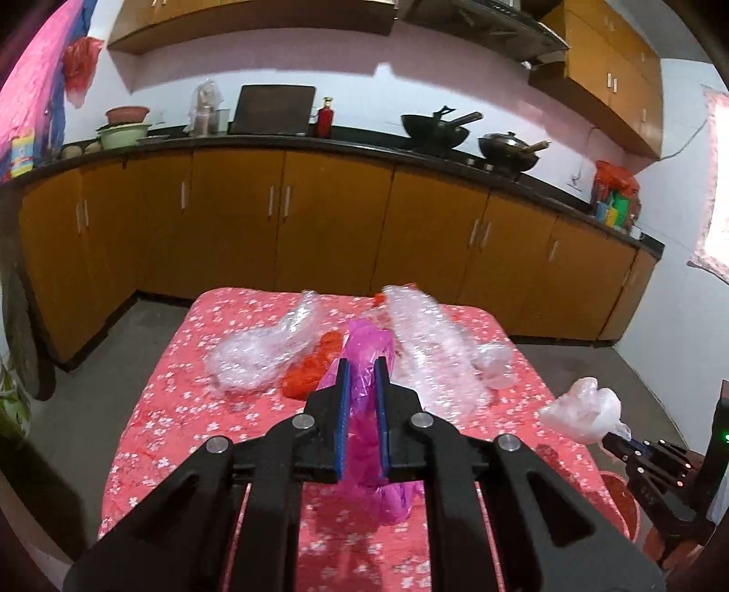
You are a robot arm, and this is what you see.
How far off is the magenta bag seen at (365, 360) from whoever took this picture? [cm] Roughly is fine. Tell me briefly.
Close to 13 centimetres.
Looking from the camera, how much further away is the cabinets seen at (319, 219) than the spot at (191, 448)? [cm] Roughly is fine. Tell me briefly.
by 77 centimetres
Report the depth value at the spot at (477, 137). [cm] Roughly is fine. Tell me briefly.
Roughly 132 centimetres from the viewpoint.
